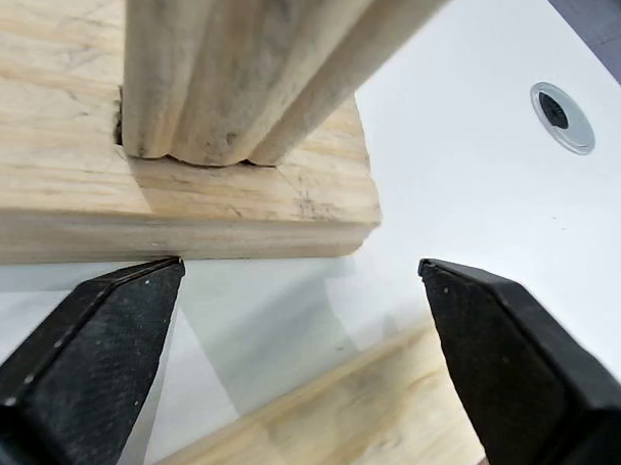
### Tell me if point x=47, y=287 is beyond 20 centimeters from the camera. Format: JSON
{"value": false}

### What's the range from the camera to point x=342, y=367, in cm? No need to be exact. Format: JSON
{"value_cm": 10}

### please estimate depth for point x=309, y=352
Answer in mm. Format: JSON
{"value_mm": 99}

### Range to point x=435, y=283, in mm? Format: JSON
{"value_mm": 90}

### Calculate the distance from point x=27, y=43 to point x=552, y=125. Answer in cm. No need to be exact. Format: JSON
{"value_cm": 26}

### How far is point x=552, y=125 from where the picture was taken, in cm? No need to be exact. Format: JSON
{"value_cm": 21}

